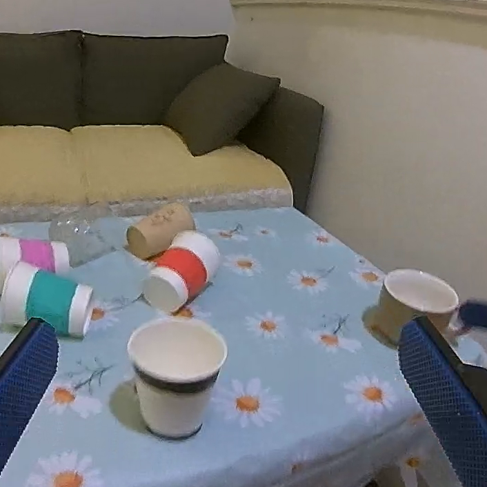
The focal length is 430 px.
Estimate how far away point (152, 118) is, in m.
1.457
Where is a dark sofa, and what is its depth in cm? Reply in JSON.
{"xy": [77, 129], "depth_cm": 133.9}
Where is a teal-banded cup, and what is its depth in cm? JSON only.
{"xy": [46, 298], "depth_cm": 40.0}
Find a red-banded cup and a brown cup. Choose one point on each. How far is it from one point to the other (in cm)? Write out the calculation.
Red-banded cup: at (182, 270), depth ~ 49.2 cm
Brown cup: at (160, 229), depth ~ 59.9 cm
Difference across the image ~ 6.0 cm
Depth difference = 59.9 - 49.2 = 10.7 cm
Total distance = sqrt(difference across the image**2 + depth difference**2) = sqrt(6.0**2 + 10.7**2) = 12.3 cm
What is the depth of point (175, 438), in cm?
32.4
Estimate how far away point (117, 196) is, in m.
0.996
